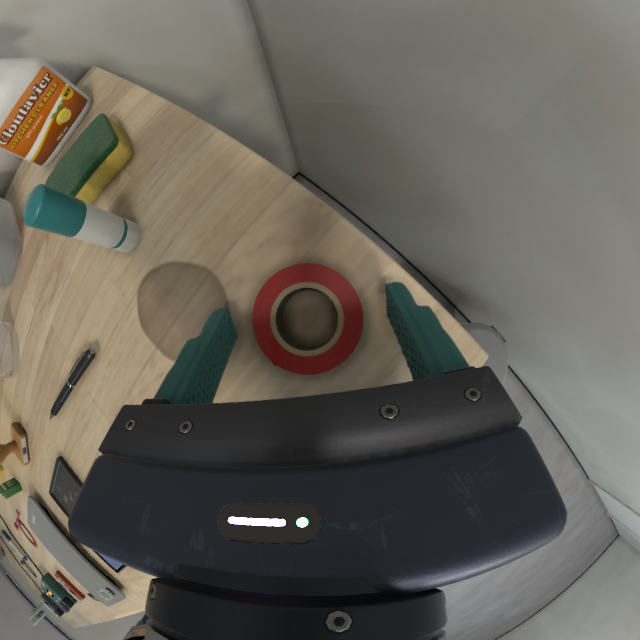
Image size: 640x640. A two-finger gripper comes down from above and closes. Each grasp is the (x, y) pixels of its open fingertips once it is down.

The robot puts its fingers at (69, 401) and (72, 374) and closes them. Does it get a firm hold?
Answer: No

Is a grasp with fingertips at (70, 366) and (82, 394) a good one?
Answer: Yes

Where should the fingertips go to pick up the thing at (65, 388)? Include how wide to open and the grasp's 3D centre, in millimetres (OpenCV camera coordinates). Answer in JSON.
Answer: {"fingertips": [[65, 373], [78, 400]], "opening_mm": 31, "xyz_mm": [-238, 64, 183]}

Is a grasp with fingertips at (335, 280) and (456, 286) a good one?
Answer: No

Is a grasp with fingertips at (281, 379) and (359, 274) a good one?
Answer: Yes

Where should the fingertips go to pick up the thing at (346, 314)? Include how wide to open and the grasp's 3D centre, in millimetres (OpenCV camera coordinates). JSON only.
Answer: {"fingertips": [[296, 250], [322, 387]], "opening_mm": 85, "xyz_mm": [-6, 0, 165]}

